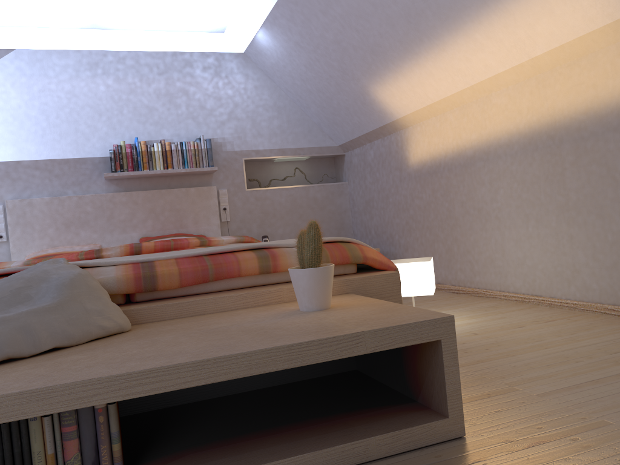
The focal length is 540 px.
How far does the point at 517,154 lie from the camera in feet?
9.96

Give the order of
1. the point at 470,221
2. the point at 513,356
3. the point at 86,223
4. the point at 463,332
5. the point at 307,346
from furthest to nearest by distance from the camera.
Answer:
1. the point at 86,223
2. the point at 470,221
3. the point at 463,332
4. the point at 513,356
5. the point at 307,346

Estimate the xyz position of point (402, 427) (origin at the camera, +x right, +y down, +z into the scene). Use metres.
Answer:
(0.22, 0.47, 1.29)

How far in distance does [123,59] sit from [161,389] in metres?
4.13

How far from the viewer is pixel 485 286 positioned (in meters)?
3.42

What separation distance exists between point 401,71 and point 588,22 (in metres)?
1.36

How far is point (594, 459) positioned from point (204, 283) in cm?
125

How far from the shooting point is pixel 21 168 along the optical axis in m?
4.30

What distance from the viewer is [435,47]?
3.18 meters

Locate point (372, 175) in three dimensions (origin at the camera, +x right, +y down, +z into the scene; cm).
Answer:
(55, -50, 475)

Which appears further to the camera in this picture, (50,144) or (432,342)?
(50,144)

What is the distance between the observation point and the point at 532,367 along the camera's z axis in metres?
1.85

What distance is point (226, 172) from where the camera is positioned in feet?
15.9

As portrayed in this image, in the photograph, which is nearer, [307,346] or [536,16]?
[307,346]

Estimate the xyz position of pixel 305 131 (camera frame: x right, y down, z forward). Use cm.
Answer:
(-4, -96, 512)

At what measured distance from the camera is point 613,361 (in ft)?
6.01

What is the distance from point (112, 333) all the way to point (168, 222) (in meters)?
3.14

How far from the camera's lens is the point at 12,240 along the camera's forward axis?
13.7 ft

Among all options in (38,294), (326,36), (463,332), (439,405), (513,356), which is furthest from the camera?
(326,36)

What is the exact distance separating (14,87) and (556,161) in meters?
4.02

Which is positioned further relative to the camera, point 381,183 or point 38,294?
point 381,183

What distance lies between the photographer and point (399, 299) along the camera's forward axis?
6.59 ft

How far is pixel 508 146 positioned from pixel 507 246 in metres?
0.59
